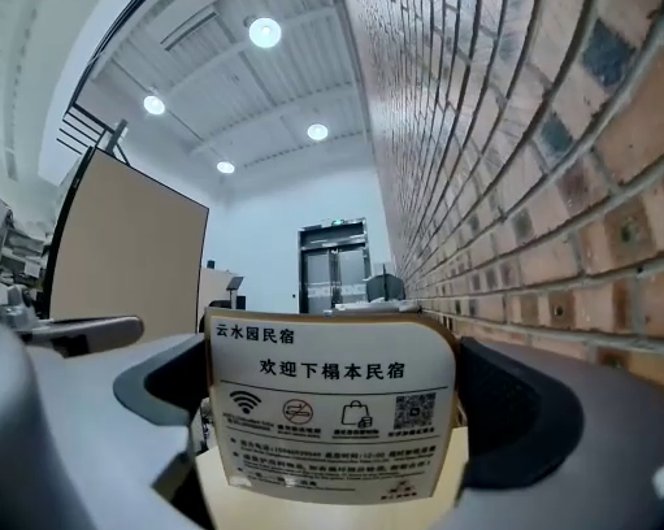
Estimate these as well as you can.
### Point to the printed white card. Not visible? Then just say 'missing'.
column 332, row 416

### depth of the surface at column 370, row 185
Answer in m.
4.98 m

